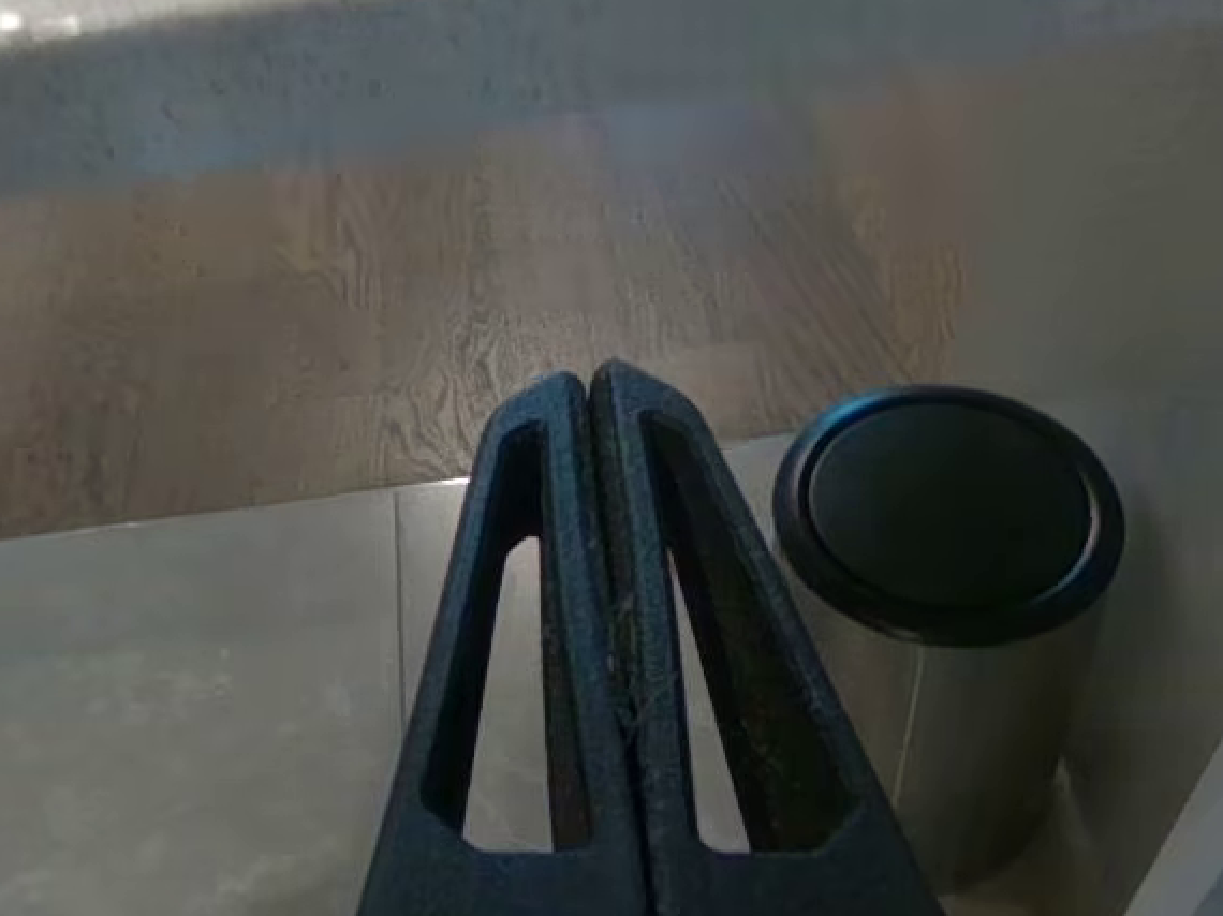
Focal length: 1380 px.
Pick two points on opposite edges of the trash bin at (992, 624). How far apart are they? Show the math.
Real size ≈ 27.3 cm
Endpoints: (883, 390), (1057, 764)
Size in pixels = sqrt((1057 - 883)^2 + (764 - 390)^2) = 412 px
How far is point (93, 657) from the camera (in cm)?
118.8
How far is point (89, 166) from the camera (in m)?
0.29
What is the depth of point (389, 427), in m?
1.33
